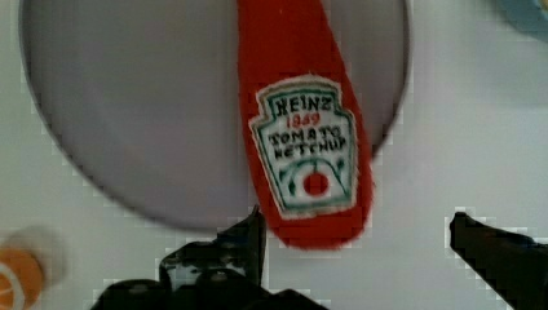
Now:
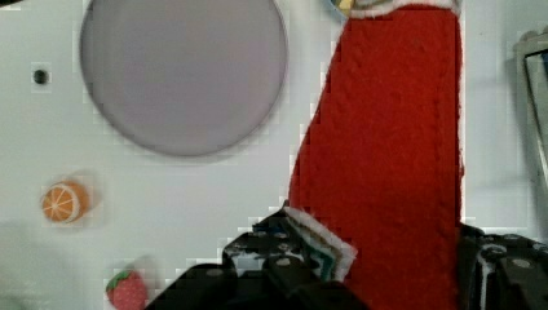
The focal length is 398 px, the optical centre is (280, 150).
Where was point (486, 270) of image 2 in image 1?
on the gripper
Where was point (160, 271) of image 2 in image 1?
out of view
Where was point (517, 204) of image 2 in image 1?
out of view
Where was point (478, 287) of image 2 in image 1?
on the gripper
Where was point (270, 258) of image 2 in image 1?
on the gripper
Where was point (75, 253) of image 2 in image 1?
out of view
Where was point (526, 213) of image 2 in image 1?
out of view
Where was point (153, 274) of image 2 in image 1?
out of view
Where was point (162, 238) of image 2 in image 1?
out of view
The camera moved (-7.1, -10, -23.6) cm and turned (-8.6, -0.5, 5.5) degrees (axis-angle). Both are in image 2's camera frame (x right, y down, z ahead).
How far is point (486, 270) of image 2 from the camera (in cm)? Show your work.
Match in image 1: it moves with the camera, so can't triangulate
Estimated depth ≈ 12.4 cm
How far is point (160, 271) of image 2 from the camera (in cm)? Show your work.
Match in image 1: out of view, so can't triangulate
Estimated depth ≈ 48.8 cm
